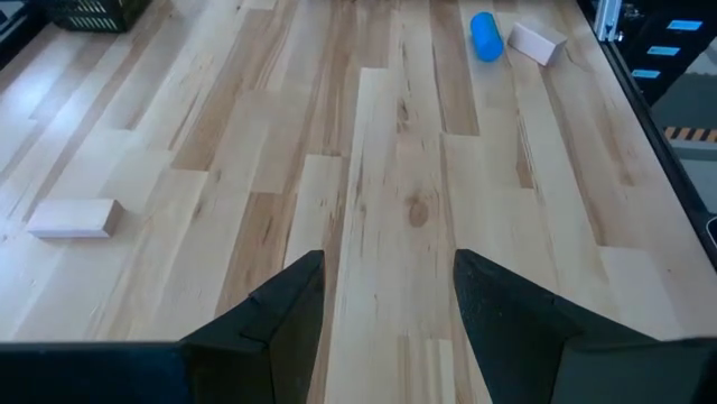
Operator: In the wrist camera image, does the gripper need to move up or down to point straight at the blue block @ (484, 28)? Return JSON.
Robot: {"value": "up"}
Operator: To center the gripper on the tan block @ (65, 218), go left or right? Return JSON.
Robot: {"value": "left"}
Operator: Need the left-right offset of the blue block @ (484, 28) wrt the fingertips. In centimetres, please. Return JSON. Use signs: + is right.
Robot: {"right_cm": 14.2}
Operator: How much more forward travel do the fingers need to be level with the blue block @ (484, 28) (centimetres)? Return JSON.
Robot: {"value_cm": 39.9}
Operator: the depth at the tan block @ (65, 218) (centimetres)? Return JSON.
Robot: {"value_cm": 29.6}
